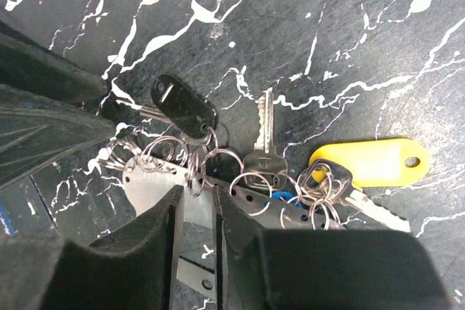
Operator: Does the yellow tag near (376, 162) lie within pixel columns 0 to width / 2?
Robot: No
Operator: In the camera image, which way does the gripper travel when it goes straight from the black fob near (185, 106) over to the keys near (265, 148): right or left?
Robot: Right
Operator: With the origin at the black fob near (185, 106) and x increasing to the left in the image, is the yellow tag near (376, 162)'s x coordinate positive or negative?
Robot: Negative
